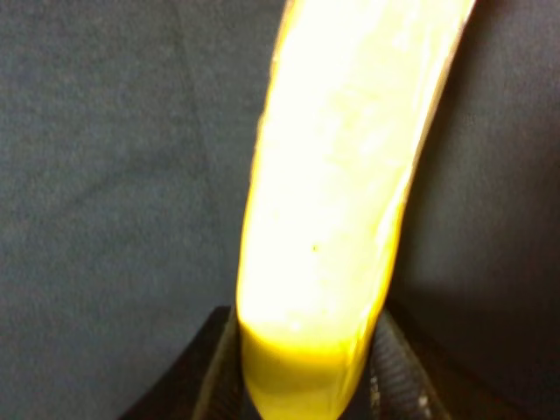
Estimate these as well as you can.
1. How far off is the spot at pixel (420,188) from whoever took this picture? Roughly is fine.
134 millimetres
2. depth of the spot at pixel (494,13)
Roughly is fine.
127 millimetres
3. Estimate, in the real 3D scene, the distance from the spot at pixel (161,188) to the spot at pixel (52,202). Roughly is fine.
31 millimetres
